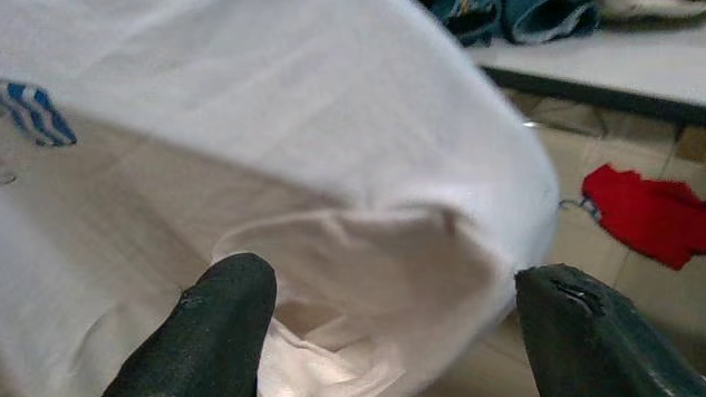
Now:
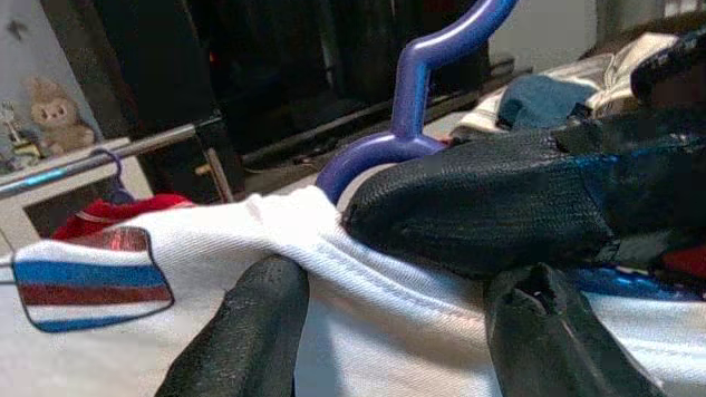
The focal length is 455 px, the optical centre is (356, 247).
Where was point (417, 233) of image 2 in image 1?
moved
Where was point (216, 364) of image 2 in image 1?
on the gripper
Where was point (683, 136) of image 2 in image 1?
out of view
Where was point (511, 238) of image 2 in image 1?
moved
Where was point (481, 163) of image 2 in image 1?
moved
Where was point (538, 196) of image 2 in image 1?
moved
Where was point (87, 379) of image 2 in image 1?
out of view
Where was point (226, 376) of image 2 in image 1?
on the gripper
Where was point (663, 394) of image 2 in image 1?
on the gripper
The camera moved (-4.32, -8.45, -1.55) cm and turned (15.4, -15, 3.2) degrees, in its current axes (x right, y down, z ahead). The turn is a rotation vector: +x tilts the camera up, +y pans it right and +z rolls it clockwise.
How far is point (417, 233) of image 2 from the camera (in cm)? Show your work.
In image 1: it moved, so can't triangulate
Depth by eye: about 9.7 cm
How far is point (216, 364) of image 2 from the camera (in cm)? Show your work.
In image 1: it moves with the camera, so can't triangulate
Depth by eye: about 6.5 cm
